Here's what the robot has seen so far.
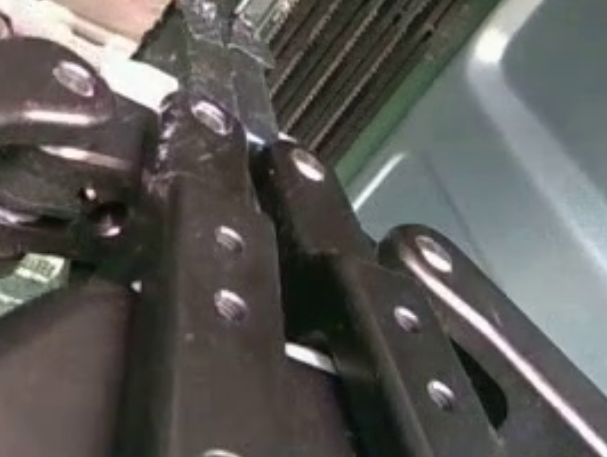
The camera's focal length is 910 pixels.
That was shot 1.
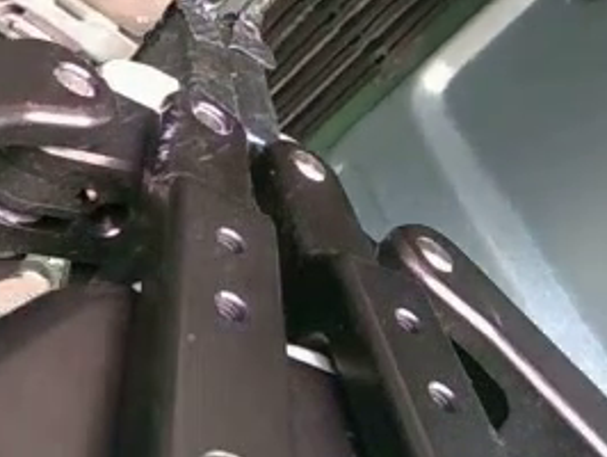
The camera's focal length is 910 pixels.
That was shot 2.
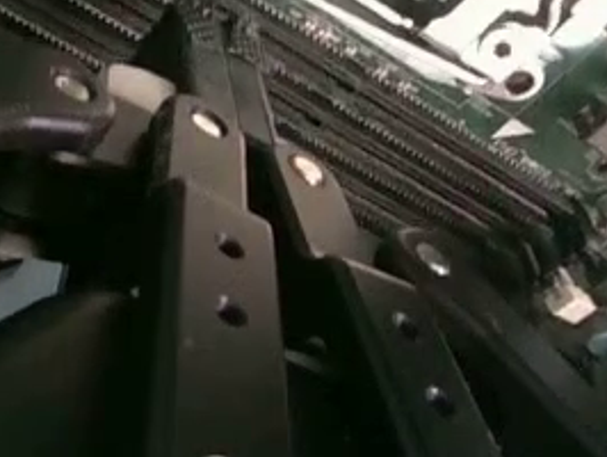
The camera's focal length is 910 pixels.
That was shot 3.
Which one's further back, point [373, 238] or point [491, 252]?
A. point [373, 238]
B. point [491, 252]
B
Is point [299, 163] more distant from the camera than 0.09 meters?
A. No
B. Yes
B
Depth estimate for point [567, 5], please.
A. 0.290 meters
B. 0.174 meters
B
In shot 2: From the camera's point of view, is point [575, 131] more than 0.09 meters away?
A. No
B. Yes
B
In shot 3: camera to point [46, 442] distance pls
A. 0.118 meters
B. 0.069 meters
B
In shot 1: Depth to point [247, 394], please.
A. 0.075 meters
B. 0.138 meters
A
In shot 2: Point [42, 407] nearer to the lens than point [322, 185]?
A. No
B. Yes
B
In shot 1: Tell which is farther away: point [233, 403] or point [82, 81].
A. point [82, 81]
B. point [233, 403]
A
